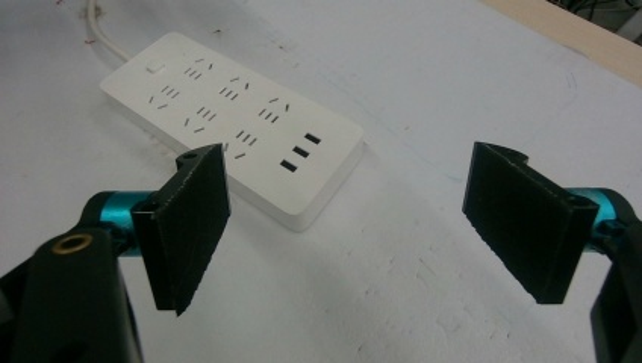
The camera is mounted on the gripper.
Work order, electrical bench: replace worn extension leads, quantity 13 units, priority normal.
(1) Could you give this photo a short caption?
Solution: Gripper reaching toward a power strip
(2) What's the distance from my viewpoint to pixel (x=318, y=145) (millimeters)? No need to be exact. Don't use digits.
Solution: Two hundred thirty-four millimetres
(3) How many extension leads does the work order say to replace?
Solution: The work order says to replace 13 units.
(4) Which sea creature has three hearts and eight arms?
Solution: an octopus
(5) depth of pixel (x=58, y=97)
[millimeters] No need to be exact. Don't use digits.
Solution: Three hundred ten millimetres
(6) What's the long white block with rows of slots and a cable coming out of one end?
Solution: a power strip
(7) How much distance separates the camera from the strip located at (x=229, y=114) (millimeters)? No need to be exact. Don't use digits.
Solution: Two hundred fifty-three millimetres
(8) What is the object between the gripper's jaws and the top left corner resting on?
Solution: a scuffed white surface
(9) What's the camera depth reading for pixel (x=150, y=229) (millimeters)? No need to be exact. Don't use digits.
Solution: Seventy-one millimetres
